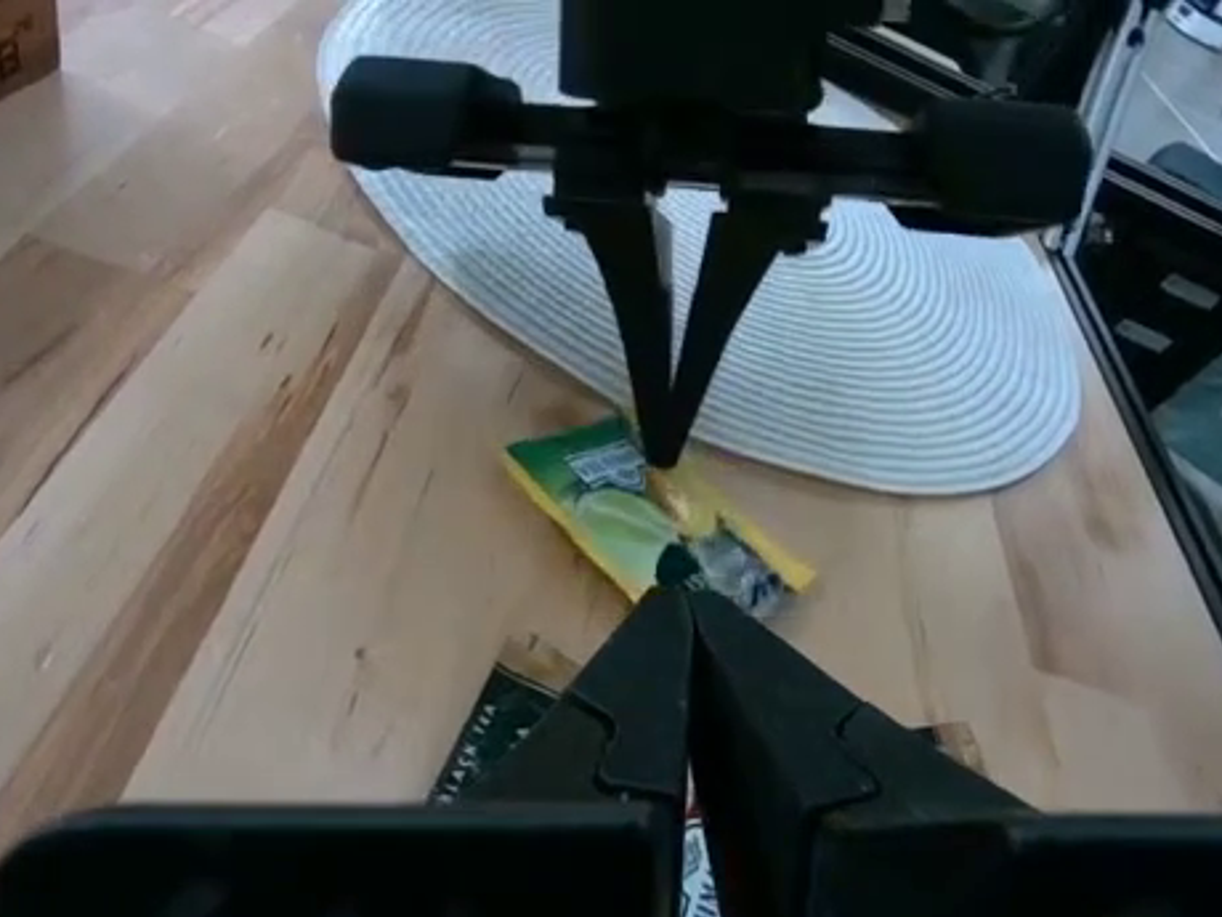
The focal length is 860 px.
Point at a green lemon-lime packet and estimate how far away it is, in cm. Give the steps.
Location: (646, 519)
Edge pixels: (552, 437), (759, 616)
Apparent span = sqrt((759 - 552)^2 + (616 - 437)^2) = 274 px
True span: about 7.5 cm
Depth = focal length * true span / apparent span = 860 * 7.5 / 274 = 23.5 cm
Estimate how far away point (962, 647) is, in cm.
25.4
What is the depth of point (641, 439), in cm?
25.5
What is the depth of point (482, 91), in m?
0.230
